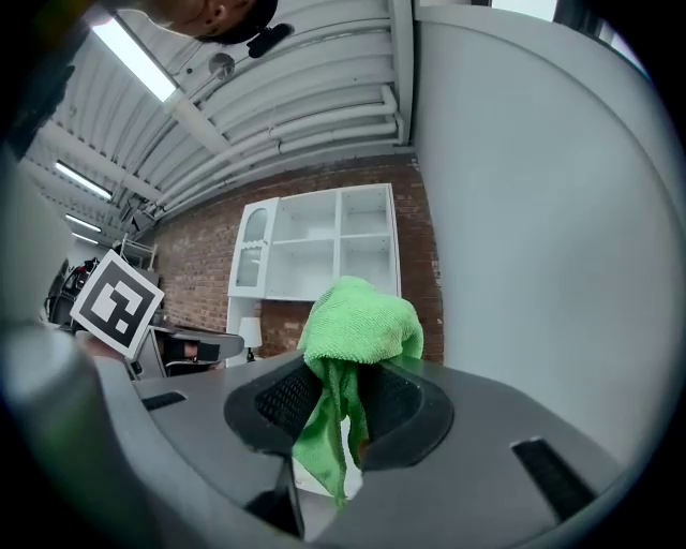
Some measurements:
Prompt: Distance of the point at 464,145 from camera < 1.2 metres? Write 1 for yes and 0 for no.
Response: 1

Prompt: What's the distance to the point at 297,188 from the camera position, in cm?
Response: Seen from the camera, the point at 297,188 lies at a depth of 137.4 centimetres.

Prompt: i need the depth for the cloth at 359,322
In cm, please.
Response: The cloth at 359,322 sits 8.8 centimetres from the camera.

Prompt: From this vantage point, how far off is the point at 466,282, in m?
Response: The depth of the point at 466,282 is 0.662 metres.

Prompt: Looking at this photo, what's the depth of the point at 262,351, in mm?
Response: From the viewpoint of this photo, the point at 262,351 is 1114 millimetres away.

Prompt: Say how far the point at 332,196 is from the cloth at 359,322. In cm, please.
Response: The 3D distance between the point at 332,196 and the cloth at 359,322 comes to 99.7 centimetres.

